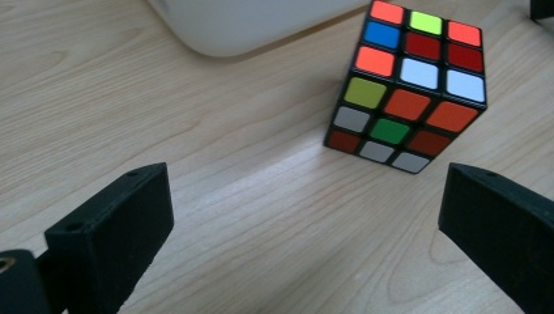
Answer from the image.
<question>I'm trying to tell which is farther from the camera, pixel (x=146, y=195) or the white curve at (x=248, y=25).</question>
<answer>The white curve at (x=248, y=25).</answer>
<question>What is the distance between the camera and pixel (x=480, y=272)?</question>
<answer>Around 13.5 cm.</answer>
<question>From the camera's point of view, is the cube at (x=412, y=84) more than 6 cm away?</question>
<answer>Yep.</answer>
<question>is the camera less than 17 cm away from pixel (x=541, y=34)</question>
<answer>Nope.</answer>
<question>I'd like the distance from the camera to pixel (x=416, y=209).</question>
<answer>Around 14.9 cm.</answer>
